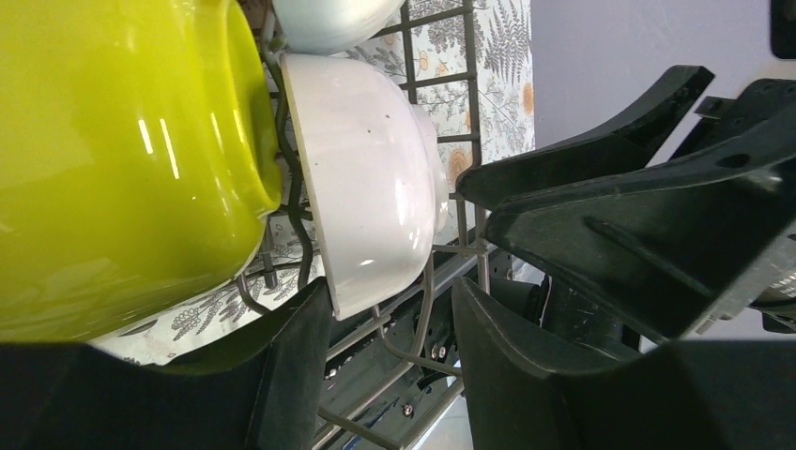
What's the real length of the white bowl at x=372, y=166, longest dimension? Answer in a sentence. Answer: Physically, the white bowl at x=372, y=166 is about 0.085 metres in length.
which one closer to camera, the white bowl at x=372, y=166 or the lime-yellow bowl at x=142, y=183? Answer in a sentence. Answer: Of the white bowl at x=372, y=166 and the lime-yellow bowl at x=142, y=183, nearest the camera position is the lime-yellow bowl.
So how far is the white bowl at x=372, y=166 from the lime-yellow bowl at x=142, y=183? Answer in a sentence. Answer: The Euclidean distance from the white bowl at x=372, y=166 to the lime-yellow bowl at x=142, y=183 measures 0.067 metres.
